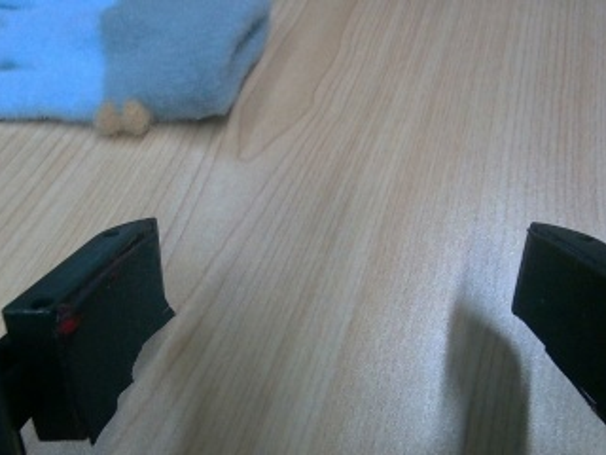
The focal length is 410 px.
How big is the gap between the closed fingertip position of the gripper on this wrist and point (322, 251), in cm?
0.5

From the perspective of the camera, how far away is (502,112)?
0.14 m

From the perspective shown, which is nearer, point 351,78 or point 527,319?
point 527,319

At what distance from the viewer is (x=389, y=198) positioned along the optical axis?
12.5cm

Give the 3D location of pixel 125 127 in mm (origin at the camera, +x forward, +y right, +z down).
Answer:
(138, -60, -33)

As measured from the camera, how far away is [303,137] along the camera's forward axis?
13.8 cm

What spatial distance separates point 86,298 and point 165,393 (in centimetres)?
4.3

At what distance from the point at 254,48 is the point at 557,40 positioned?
0.12 metres

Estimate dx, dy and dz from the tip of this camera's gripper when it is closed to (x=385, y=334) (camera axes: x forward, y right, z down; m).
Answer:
(-0.009, 0.012, 0.020)

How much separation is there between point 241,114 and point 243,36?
0.087ft

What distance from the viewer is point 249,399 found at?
9.7 centimetres

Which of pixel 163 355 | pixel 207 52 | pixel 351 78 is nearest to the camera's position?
pixel 163 355

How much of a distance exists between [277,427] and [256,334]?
0.073 feet

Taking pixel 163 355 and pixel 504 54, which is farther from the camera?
pixel 504 54

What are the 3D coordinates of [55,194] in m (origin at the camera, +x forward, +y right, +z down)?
(0.128, -0.077, -0.010)

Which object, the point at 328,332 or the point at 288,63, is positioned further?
the point at 288,63

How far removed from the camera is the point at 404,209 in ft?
0.40

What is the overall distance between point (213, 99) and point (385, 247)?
0.230 feet

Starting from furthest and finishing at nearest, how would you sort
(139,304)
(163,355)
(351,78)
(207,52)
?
(351,78), (207,52), (163,355), (139,304)

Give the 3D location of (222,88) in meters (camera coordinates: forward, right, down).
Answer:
(0.129, -0.025, -0.044)

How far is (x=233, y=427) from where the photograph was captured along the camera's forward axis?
94 millimetres

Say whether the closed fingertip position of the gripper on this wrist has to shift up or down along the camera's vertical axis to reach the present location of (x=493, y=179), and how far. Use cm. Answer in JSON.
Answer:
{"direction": "up", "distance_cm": 2.3}

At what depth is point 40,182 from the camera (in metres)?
0.13

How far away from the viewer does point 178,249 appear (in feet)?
0.39

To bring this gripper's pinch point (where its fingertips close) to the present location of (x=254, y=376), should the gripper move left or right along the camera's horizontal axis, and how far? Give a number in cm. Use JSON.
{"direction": "left", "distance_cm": 2.1}

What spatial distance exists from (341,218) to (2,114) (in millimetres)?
123

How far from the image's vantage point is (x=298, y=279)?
112 millimetres
